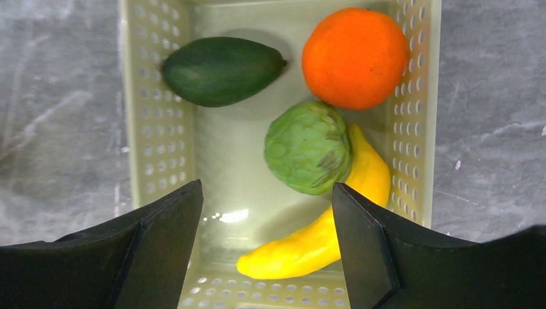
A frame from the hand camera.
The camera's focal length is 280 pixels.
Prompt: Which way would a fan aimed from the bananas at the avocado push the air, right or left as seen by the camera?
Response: Left.

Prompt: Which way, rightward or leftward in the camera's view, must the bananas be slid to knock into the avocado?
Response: Leftward.

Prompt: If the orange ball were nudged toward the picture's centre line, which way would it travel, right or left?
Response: Left.

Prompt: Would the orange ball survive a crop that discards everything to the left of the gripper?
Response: Yes.

